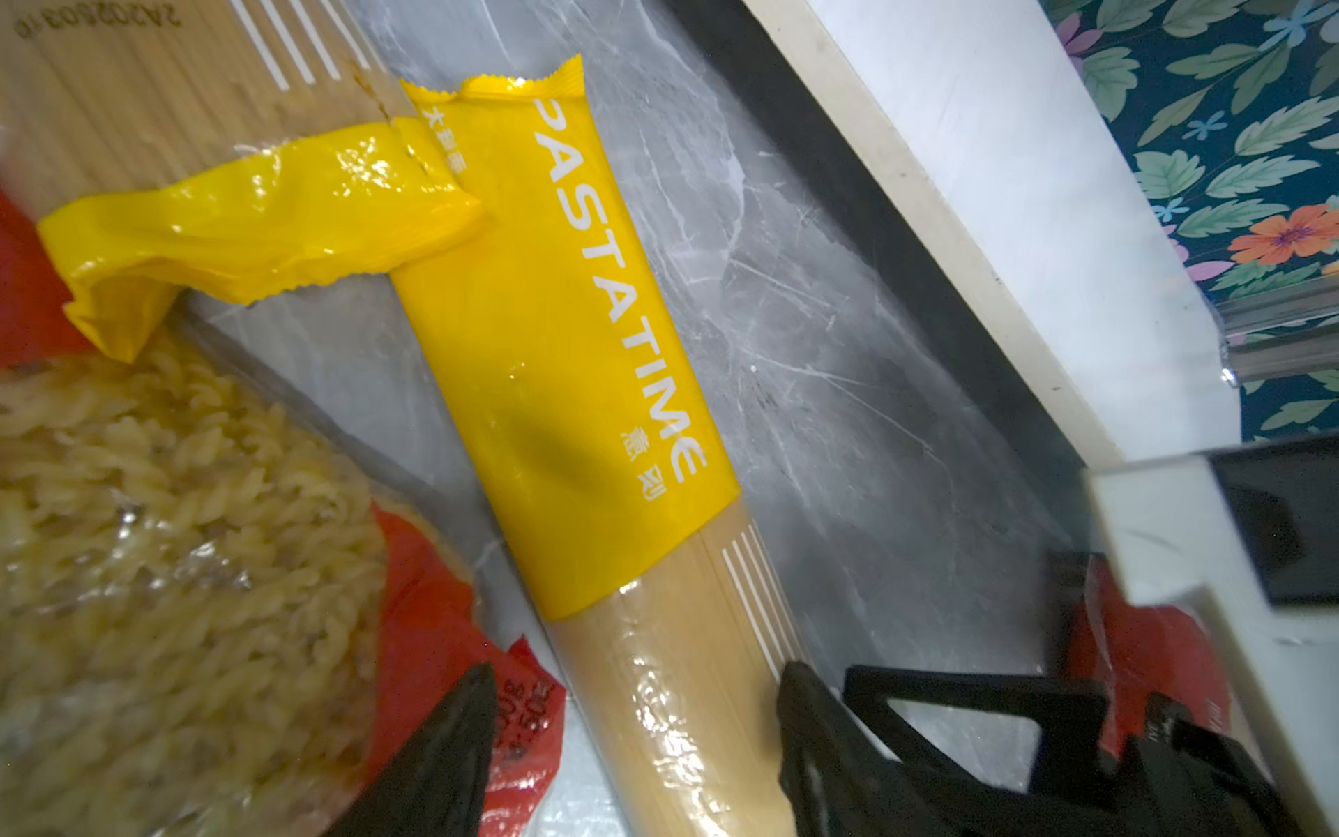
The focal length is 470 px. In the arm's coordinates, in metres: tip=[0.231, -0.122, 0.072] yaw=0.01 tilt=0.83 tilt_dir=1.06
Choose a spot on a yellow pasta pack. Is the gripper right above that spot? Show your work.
Yellow pasta pack: at (537, 312)
Going straight down, the gripper lands at: (559, 649)
Gap right in the image ≈ -0.016 m
Gap up in the image ≈ 0.088 m
Image right, in the arm's axes = (cos(yaw), sin(yaw)) = (cos(0.01), sin(0.01)) = (1.000, 0.010)
Image up, in the arm's axes = (-sin(yaw), cos(yaw)) = (-0.010, 1.000)
Move = gap right × image right + gap up × image up = -0.016 × (1.000, 0.010) + 0.088 × (-0.010, 1.000) = (-0.017, 0.088) m
Goal = tip + move = (0.231, -0.122) + (-0.017, 0.088) = (0.214, -0.034) m
Distance to move = √((-0.017)² + 0.088²) = 0.090 m
Lined up (within 0.02 m)? 0.090 ≥ 0.02, so no
